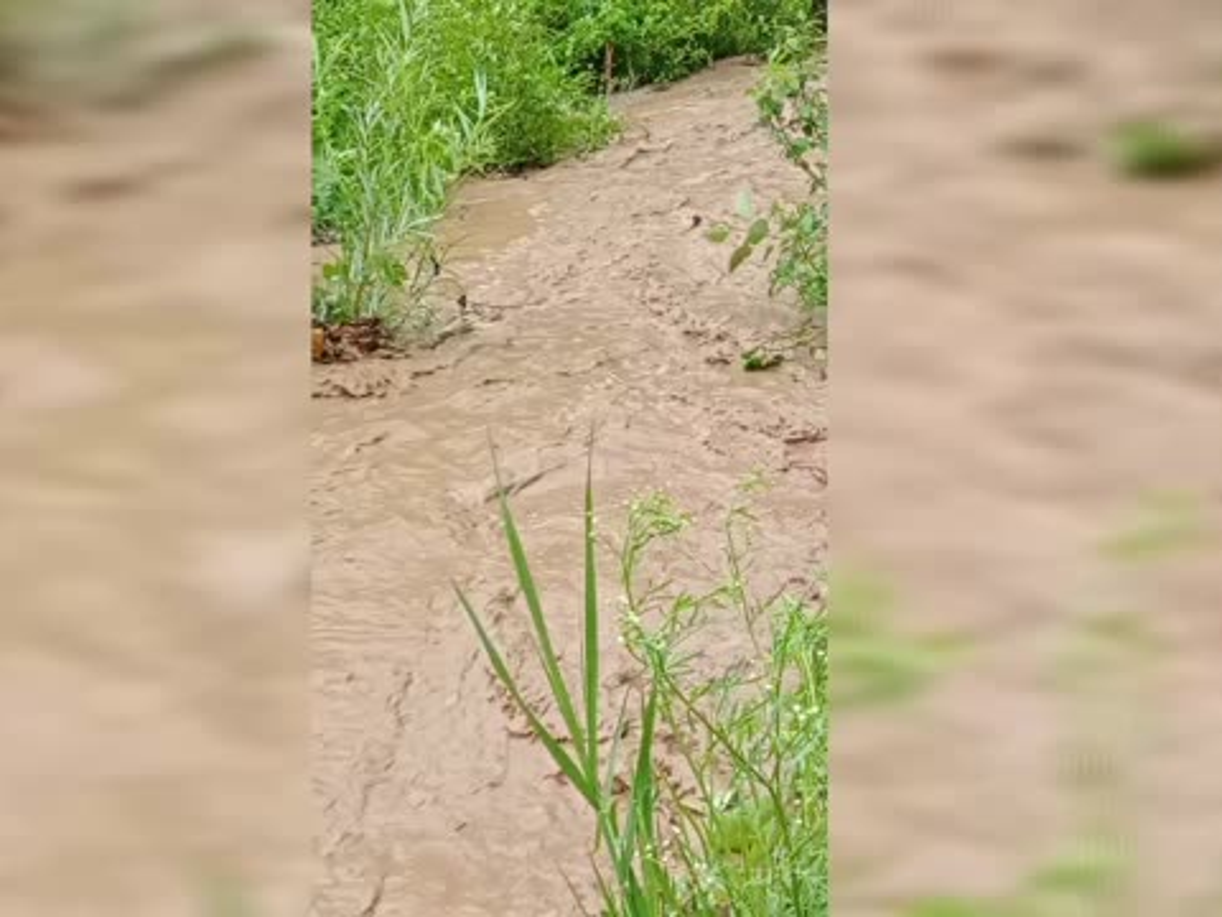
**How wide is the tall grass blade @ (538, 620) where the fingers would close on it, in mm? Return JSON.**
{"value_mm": 13}

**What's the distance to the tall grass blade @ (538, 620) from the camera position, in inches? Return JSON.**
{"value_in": 121.4}

